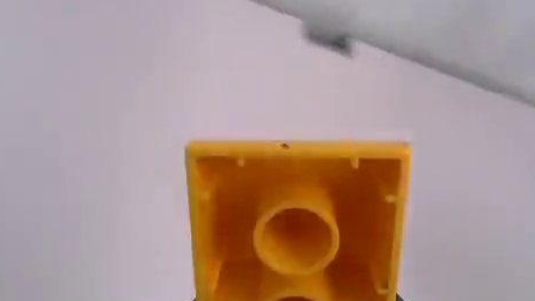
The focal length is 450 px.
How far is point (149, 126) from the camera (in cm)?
34.7
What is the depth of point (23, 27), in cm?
33.0
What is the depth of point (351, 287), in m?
0.078
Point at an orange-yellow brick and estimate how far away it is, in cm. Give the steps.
Location: (301, 293)
Endpoints: (195, 283), (397, 283)
Span in the image = 397 − 195 = 202 px
True span ≈ 3.3 cm
Depth = focal length × true span / span in the image = 450 × 3.3 / 202 = 7.4 cm
